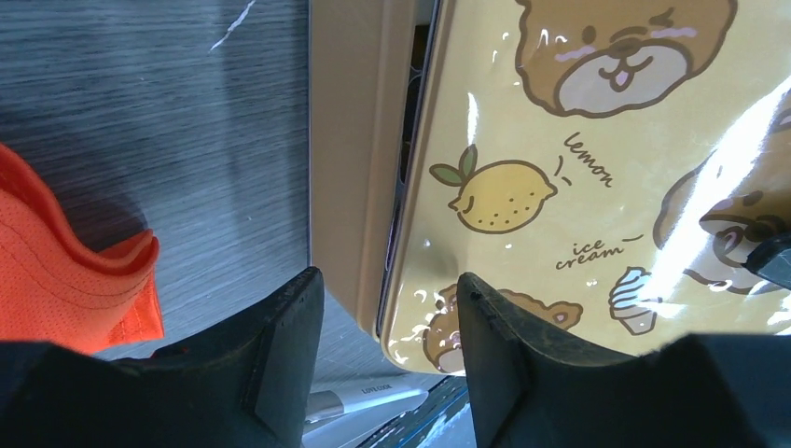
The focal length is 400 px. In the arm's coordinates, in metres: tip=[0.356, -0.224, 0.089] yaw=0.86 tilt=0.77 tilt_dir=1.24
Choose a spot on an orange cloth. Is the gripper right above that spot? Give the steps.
Orange cloth: pixel (77, 293)
Going straight down, the gripper lands at: (388, 274)
Offset right in the image ≈ -0.086 m
Offset up in the image ≈ 0.021 m (measured parallel to the ground, though from here the point appears below the landing spot)
Image right, in the arm's axes = (cos(yaw), sin(yaw)) = (cos(0.86), sin(0.86)) = (0.652, 0.758)
Image up, in the arm's axes = (-sin(yaw), cos(yaw)) = (-0.758, 0.652)
Move = offset right × image right + offset up × image up = -0.086 × (0.652, 0.758) + 0.021 × (-0.758, 0.652) = (-0.072, -0.051) m
Target = tip + move = (0.356, -0.224) + (-0.072, -0.051) = (0.284, -0.275) m
Distance to move = √((-0.072)² + (-0.051)²) = 0.088 m
Lined up (within 0.02 m)? 0.088 ≥ 0.02, so no
